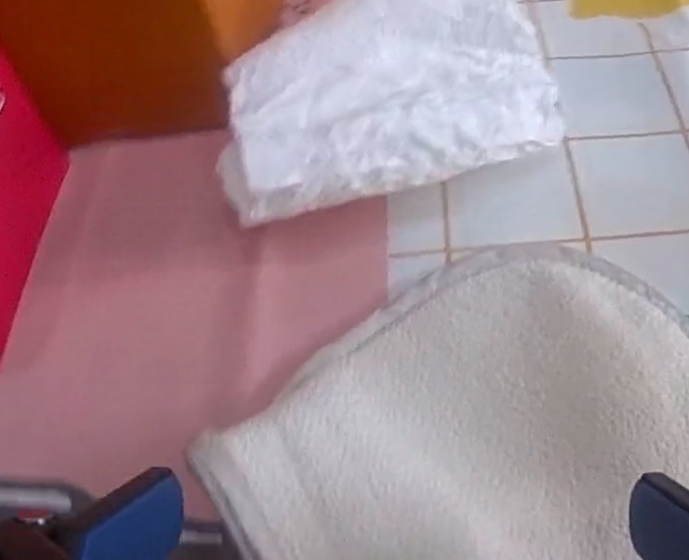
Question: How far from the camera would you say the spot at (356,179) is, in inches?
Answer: 8.8 in

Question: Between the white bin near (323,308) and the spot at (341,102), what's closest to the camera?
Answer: white bin not visible

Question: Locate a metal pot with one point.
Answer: not in view

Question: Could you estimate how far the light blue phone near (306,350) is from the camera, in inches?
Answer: not in the image

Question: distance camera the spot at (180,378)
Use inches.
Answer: 9.3 in

